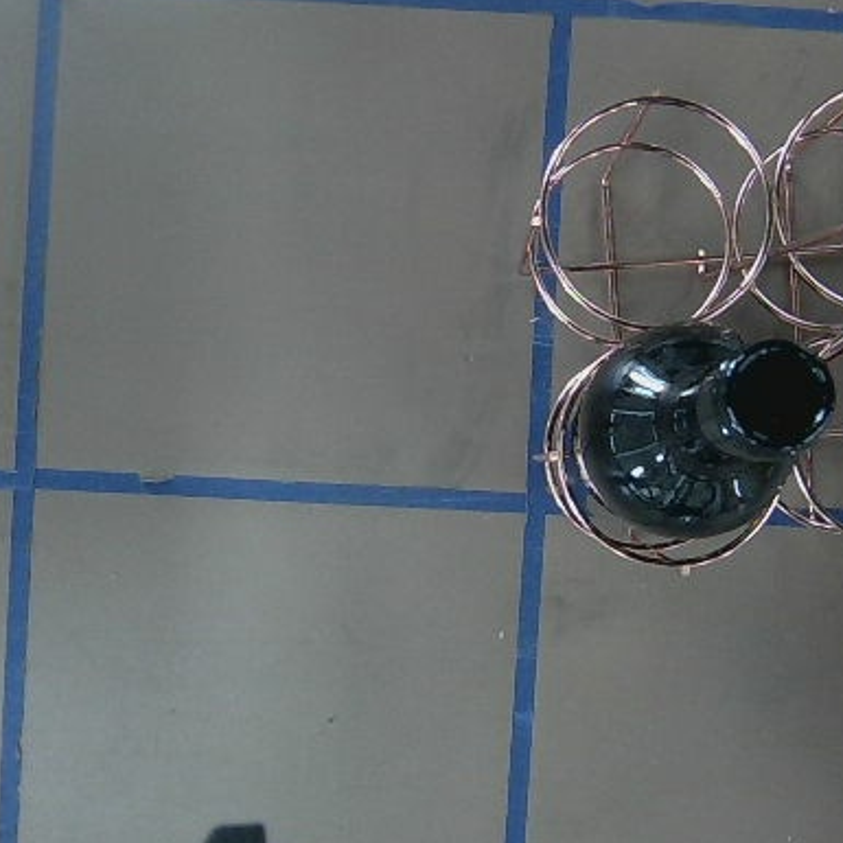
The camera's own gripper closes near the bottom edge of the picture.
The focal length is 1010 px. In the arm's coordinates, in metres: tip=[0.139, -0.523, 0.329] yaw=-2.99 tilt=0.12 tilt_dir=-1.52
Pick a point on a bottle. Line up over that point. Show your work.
Bottle: pixel (706, 471)
Spot straight below the gripper: (515, 608)
Error right in the image ≈ 0.055 m
Error up in the image ≈ 0.060 m
Image right, in the arm's axes = (cos(yaw), sin(yaw)) = (cos(-2.99), sin(-2.99)) = (-0.989, -0.151)
Image up, in the arm's axes = (-sin(yaw), cos(yaw)) = (0.151, -0.989)
Move = error right · image right + error up · image up = 0.055 · (-0.989, -0.151) + 0.060 · (0.151, -0.989) = (-0.045, -0.068) m
Target = tip + move = (0.139, -0.523) + (-0.045, -0.068) = (0.094, -0.591) m
Length of the move = √((-0.045)² + (-0.068)²) = 0.082 m
Lined up already (within 0.02 m)? 0.082 ≥ 0.02, so no
